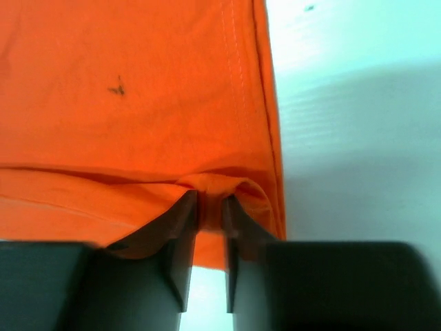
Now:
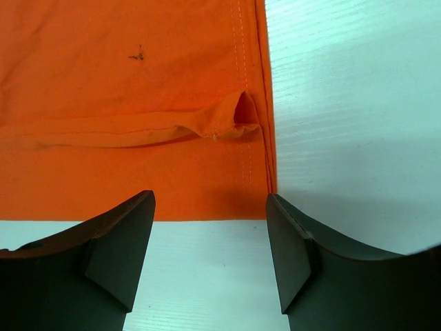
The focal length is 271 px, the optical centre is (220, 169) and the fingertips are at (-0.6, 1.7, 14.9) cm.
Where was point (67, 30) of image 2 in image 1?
[36, 55]
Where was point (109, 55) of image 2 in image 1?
[85, 86]
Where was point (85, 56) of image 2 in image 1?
[59, 85]
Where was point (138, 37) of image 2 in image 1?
[116, 67]
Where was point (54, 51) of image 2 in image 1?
[26, 78]
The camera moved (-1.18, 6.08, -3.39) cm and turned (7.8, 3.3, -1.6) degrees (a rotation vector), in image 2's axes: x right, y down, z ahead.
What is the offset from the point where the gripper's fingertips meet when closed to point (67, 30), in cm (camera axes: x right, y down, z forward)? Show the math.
Match in image 1: (36, 55)
Lens distortion: small
With the camera's turn undone = (36, 55) rotated by (-7.8, -3.3, 1.6) degrees = (25, 88)
Disparity in y = 88 - 30 = 58 px
Pixels from centre = 88 - 169 = -81 px
Depth = (focal length × move down - pixels from centre × move ahead) / disparity = (271 × 6.08 - (-81) × (-3.39)) / 58 = (1647.68 - 274.59) / 58 = 1373.09 / 58 = 23.7 cm
Right of the camera ≈ -13.5 cm
Down from the camera ≈ -12.3 cm
Offset = (right, down, depth) - fingertips = (-13.5, -12.3, 23.7) - (-0.6, 1.7, 14.9) = (-12.9, -14.0, 8.8) cm
Between the fingers? no
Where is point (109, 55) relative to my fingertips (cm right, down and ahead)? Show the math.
Match in image 1: (85, 86)
Lens distortion: small
With the camera's turn undone = (85, 86) rotated by (-7.8, -3.3, 1.6) degrees = (72, 119)
Disparity in y = 119 - 55 = 64 px
Pixels from centre = 119 - 169 = -50 px
Depth = (focal length × move down - pixels from centre × move ahead) / disparity = (271 × 6.08 - (-50) × (-3.39)) / 64 = (1647.68 - 169.5) / 64 = 1478.18 / 64 = 23.1 cm
Right of the camera ≈ -9.6 cm
Down from the camera ≈ -9.8 cm
Offset = (right, down, depth) - fingertips = (-9.6, -9.8, 23.1) - (-0.6, 1.7, 14.9) = (-9.0, -11.5, 8.2) cm
Between the fingers? no
